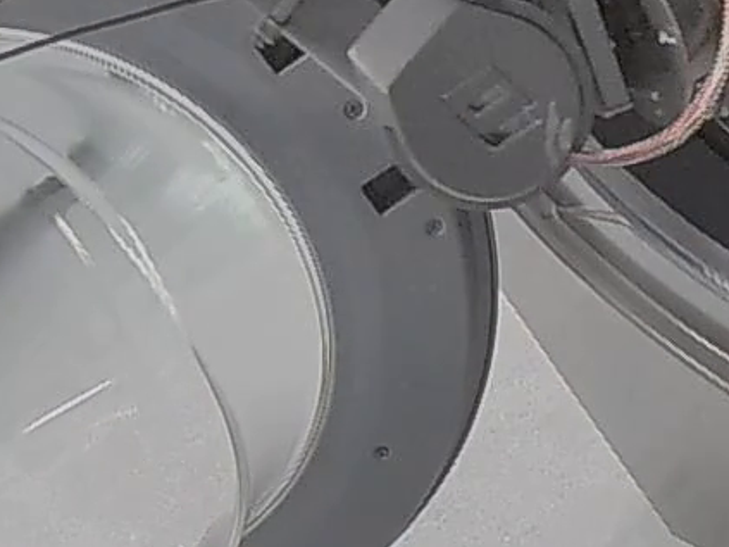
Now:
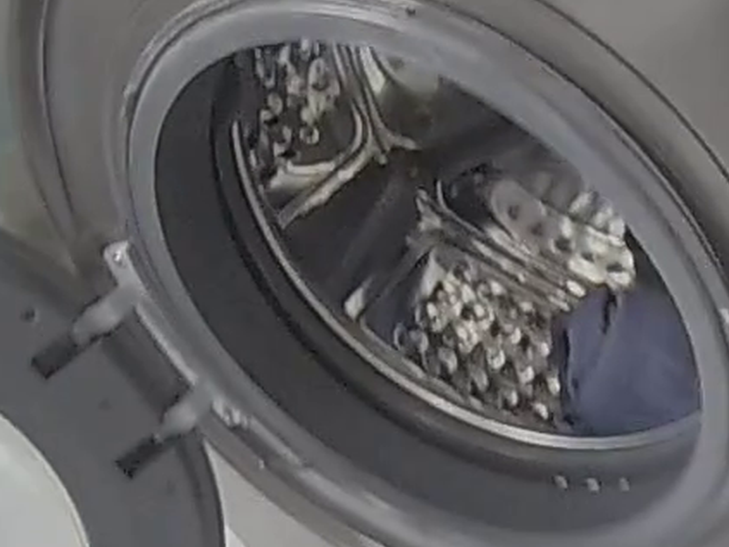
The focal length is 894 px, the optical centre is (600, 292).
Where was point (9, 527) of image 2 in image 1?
[212, 274]
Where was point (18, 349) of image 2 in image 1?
[240, 29]
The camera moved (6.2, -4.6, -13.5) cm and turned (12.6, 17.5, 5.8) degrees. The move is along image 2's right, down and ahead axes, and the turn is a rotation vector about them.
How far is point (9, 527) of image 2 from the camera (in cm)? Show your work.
Match in image 1: (212, 274)
Lens distortion: too large to triangulate
Estimated depth ≈ 42.5 cm
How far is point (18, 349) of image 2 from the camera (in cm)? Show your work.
Match in image 1: (240, 29)
Lens distortion: too large to triangulate
Estimated depth ≈ 42.3 cm
